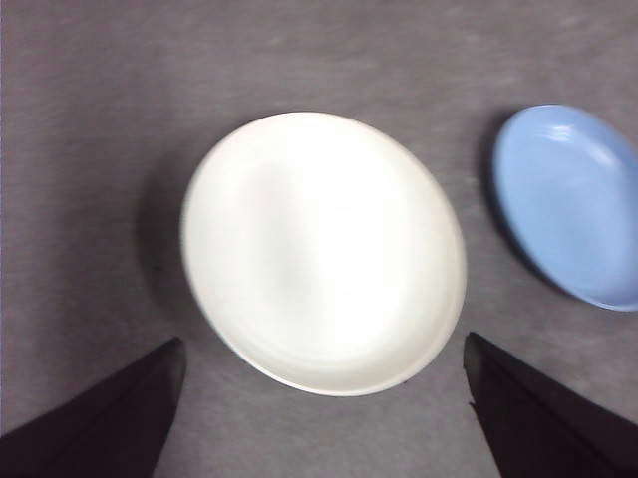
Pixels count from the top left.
Q: For the white plate near 324,252 and the blue plate near 573,204, which is farther from the camera?
A) the white plate
B) the blue plate
A: B
Q: Does the white plate near 324,252 measure less than 130 mm from side to side?
A) Yes
B) No
A: B
Q: Straight-line distance, the white plate near 324,252 to the blue plate near 573,204?
A) 262 mm
B) 143 mm
C) 876 mm
D) 479 mm
A: A
